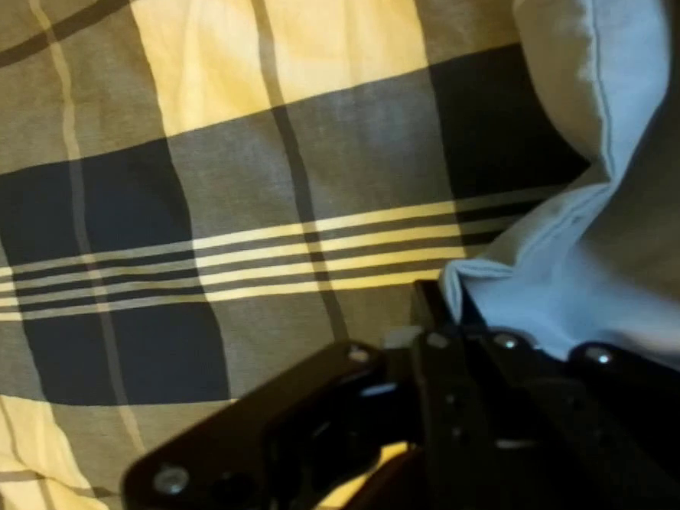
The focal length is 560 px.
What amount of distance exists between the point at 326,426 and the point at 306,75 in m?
0.206

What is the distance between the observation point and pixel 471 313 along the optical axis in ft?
0.476

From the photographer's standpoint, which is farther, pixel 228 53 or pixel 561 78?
pixel 228 53

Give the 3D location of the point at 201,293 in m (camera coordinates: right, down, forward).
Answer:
(-0.083, 0.023, 0.333)

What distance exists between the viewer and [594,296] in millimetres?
216

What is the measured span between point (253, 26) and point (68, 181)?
0.166m

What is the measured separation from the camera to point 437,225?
26.2cm

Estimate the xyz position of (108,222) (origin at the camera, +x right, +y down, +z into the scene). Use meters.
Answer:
(-0.145, -0.020, 0.350)

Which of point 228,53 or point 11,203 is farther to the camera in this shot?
point 11,203

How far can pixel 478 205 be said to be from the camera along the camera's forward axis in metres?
0.251

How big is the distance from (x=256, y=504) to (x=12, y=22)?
1.280ft

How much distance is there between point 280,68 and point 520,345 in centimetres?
20.6

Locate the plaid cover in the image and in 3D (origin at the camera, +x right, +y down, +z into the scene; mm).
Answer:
(207, 212), at (-76, -24, 322)

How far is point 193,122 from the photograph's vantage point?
1.029 ft

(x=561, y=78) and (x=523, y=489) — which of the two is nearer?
(x=523, y=489)

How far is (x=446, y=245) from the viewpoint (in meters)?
0.262

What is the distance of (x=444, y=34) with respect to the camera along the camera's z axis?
245mm

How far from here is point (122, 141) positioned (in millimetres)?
339
